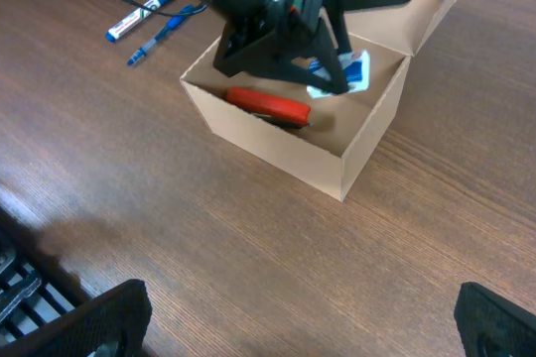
[request] I need the distance between the fingertips and the tan flap lid seen at x=398, y=26.
[reply] 324 millimetres
